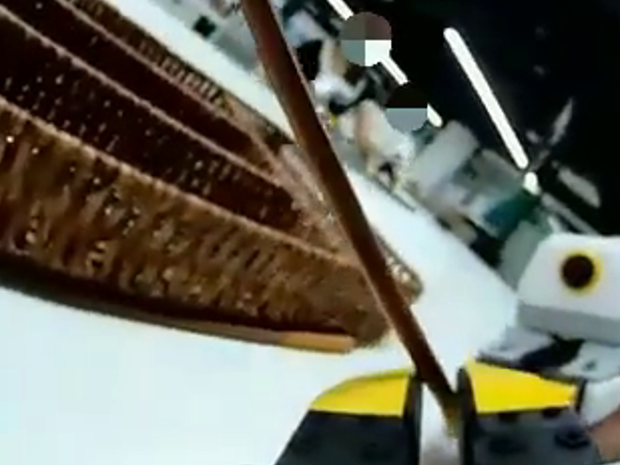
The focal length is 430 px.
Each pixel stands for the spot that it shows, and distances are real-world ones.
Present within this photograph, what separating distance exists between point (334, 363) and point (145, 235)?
0.438 feet

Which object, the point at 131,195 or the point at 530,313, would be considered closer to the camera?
the point at 131,195

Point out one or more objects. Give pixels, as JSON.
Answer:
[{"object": "divided wicker basket", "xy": [37, 177]}]

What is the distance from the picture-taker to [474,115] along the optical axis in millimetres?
4275

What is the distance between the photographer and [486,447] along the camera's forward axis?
0.218 ft

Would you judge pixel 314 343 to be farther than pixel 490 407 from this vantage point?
Yes

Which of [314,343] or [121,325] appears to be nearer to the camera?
[121,325]

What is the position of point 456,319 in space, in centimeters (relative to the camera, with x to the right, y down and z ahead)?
(18.4, 11.5, 51.6)

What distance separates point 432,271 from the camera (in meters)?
0.683

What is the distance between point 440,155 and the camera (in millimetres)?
4220

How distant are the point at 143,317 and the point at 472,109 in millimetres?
4689

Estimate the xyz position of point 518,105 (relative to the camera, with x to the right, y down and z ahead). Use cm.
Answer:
(213.7, -132.5, 388.7)

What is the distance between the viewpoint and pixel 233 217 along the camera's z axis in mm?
163

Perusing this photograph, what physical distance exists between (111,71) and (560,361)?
12.63 inches

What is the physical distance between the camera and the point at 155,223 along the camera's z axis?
0.472 feet

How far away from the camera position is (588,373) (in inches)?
6.11

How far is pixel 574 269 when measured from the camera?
0.682 feet

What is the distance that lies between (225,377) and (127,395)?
0.050 meters
